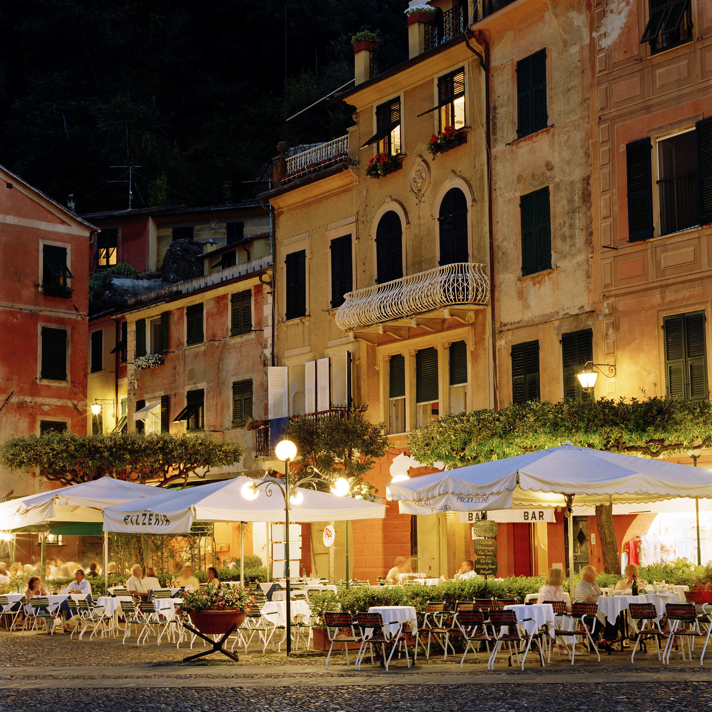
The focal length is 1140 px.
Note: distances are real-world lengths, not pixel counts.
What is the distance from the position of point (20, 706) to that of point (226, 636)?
4744 mm

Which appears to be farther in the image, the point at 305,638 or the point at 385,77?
the point at 385,77

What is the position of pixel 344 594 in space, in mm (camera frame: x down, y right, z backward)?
(3398, -158, -16219)

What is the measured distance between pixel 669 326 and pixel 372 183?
32.9 ft

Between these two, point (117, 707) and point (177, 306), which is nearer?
point (117, 707)

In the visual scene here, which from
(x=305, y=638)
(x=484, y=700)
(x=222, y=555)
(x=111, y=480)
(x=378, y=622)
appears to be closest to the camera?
(x=484, y=700)

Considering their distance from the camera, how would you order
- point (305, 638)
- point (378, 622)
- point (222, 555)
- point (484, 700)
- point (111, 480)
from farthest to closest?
point (222, 555) → point (111, 480) → point (305, 638) → point (378, 622) → point (484, 700)

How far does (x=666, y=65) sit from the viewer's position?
20828 millimetres

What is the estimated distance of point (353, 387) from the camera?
28.0 m

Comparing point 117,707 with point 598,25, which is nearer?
point 117,707

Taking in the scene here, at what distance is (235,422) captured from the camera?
3262cm

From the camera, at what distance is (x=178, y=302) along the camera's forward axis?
35219mm

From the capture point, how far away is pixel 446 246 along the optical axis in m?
25.6

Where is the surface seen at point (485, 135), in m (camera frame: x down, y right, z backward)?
(-4.77, 2.80, -24.75)

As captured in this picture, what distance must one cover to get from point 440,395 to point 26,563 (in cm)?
1733

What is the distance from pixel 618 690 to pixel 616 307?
10.9 metres

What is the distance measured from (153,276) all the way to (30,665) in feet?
100

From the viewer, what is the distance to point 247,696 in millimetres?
11859

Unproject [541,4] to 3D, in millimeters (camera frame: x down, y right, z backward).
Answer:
(-7213, 3817, -23422)

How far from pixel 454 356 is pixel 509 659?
11630 mm

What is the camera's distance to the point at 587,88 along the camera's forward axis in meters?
22.3

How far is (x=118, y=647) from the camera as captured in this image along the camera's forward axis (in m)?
18.8

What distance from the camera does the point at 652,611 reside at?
14.2 metres
